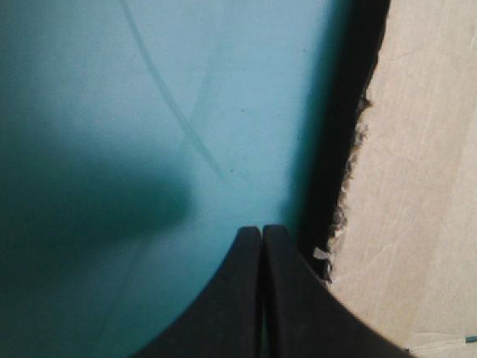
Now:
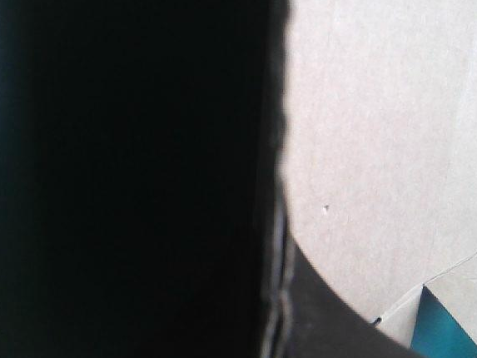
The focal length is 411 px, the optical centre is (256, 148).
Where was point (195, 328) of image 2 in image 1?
on the gripper
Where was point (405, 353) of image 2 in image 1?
on the gripper
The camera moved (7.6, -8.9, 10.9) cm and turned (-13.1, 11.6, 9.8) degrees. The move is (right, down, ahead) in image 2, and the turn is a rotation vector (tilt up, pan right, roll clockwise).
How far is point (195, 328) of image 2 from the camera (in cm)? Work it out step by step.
Match in image 1: it moves with the camera, so can't triangulate
Depth ≈ 7.0 cm
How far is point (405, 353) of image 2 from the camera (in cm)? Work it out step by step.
Match in image 1: it moves with the camera, so can't triangulate
Depth ≈ 6.1 cm
